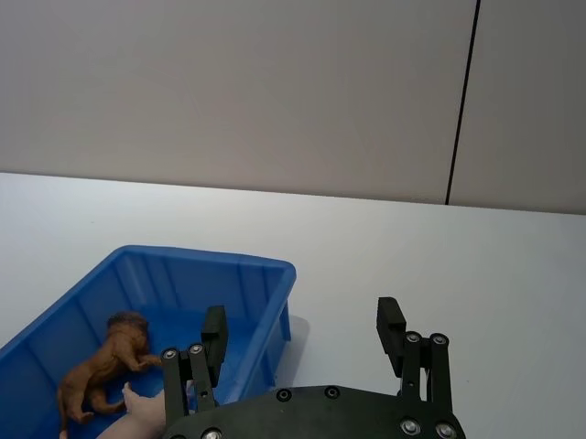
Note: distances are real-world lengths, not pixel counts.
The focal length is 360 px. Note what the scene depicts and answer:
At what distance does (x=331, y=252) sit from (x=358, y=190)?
150 mm

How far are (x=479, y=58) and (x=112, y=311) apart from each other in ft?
1.545

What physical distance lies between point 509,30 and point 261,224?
364 mm

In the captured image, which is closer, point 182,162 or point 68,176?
point 182,162

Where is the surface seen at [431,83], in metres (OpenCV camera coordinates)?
(0.171, -0.167, 0.437)

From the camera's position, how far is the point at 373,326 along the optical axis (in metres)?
0.329

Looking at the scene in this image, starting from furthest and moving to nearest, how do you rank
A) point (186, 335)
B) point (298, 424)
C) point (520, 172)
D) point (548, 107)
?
point (520, 172), point (548, 107), point (186, 335), point (298, 424)

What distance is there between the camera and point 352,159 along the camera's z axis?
518 mm

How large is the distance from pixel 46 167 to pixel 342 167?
0.569m

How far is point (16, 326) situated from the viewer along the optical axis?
14.43 inches

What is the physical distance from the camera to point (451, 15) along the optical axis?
39.7 cm

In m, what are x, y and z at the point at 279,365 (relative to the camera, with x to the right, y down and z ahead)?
(-0.010, 0.121, 0.299)

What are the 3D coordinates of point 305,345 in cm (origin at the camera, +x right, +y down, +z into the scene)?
(1.2, 11.0, 31.6)

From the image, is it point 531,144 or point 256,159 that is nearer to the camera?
point 531,144

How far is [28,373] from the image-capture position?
251mm

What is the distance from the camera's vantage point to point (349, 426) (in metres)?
0.100

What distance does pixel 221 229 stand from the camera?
48.8 cm

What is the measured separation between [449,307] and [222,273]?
21.4 cm

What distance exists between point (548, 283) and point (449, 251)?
0.098 m

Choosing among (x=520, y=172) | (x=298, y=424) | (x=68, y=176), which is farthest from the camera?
(x=68, y=176)

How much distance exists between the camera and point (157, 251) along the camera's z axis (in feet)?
1.083

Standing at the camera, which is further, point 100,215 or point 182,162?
point 182,162

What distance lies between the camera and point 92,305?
304mm
